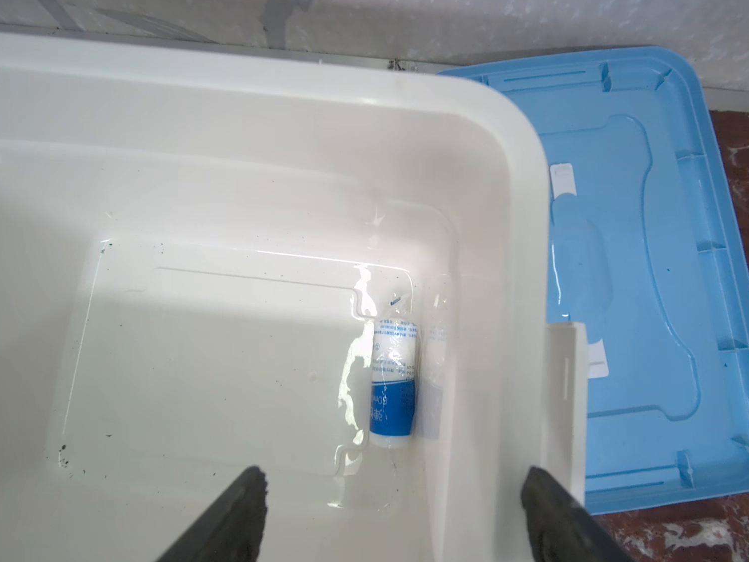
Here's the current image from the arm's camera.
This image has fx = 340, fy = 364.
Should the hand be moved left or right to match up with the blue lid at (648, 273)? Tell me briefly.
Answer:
Should be right.
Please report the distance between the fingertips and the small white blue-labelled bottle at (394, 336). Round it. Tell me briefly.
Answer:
15 cm away.
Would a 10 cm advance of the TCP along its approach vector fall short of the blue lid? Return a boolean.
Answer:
true
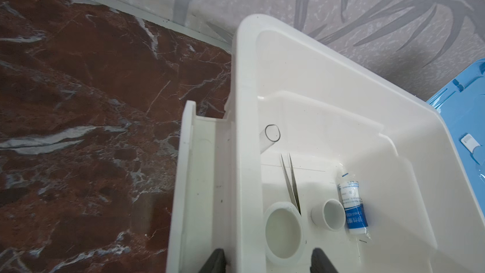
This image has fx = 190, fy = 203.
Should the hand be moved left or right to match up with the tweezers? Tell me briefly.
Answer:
Should be right.
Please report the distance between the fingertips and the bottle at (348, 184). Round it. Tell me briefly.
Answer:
28 cm away.
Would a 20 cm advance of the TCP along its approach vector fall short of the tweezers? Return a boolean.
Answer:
false
